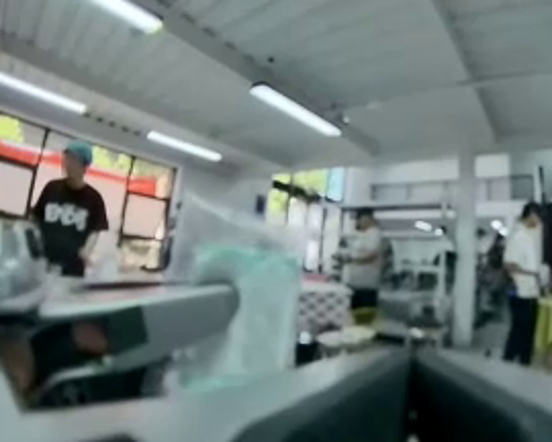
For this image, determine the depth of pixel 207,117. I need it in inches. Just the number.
179.3
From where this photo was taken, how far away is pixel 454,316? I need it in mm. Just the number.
3336
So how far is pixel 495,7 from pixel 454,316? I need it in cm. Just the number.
345.8
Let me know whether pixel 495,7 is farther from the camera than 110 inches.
no
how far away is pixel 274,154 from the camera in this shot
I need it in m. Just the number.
5.498
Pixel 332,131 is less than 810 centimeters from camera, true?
yes
